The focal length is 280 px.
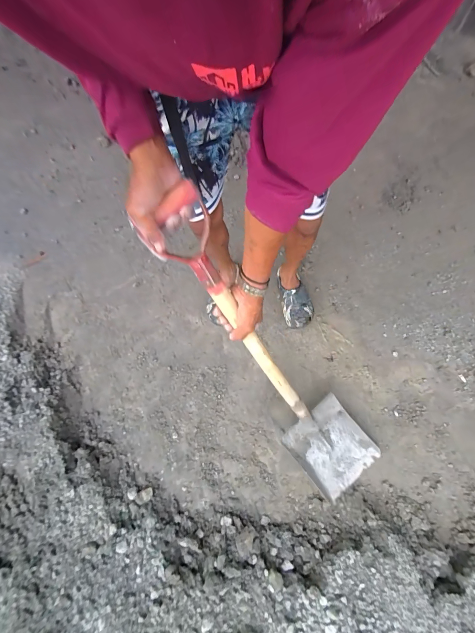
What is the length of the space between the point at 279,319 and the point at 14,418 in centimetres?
97.5

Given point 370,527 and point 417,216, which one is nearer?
point 370,527

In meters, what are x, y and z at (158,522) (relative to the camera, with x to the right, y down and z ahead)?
(-0.246, 0.643, 0.863)

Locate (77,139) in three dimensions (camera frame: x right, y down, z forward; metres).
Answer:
(-0.830, -0.922, 1.440)

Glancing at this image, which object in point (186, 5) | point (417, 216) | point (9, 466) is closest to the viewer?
point (186, 5)

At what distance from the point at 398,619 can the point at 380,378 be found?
0.66 metres

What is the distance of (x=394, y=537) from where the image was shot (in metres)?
0.83

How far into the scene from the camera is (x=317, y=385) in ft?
3.35

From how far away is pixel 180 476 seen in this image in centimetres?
94.4

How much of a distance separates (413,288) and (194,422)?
3.317 ft

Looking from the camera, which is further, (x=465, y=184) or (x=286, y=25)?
(x=465, y=184)

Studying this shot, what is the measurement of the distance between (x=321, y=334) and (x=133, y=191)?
0.88 metres

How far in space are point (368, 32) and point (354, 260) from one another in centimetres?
108.3

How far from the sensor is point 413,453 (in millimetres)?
964

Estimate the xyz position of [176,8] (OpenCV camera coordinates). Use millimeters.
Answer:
(-39, -195, 175)

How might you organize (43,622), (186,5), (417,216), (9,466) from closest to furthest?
(186,5), (43,622), (9,466), (417,216)

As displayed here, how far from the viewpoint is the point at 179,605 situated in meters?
0.77

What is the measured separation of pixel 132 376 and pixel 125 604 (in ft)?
2.10

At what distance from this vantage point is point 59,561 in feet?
2.60

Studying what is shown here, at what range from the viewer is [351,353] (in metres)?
1.05

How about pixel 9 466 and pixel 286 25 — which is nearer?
pixel 286 25

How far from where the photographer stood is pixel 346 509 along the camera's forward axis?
0.90 metres

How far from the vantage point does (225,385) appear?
1.03 meters
